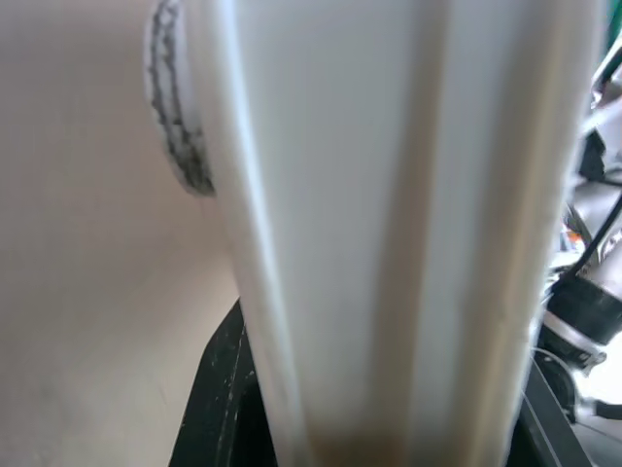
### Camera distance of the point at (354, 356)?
Around 5.5 centimeters

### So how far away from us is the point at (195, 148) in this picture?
Around 5.9 centimeters

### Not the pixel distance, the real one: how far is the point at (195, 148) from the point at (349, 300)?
Around 3.3 centimeters

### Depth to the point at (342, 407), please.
Around 5.6 centimeters

